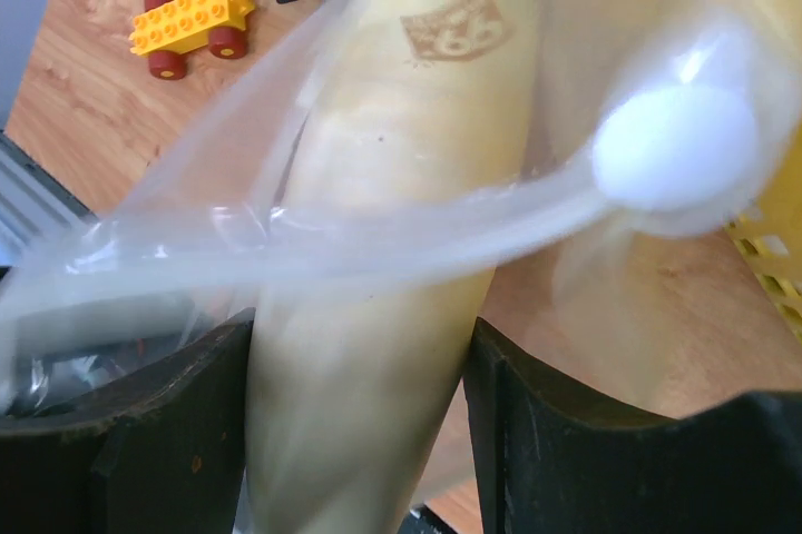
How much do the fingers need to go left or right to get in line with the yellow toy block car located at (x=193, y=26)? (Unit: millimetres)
138 mm to the left
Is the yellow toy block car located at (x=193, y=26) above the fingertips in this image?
yes
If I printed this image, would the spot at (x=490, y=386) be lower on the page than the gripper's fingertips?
yes
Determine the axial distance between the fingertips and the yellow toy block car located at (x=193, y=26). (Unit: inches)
11.3 in
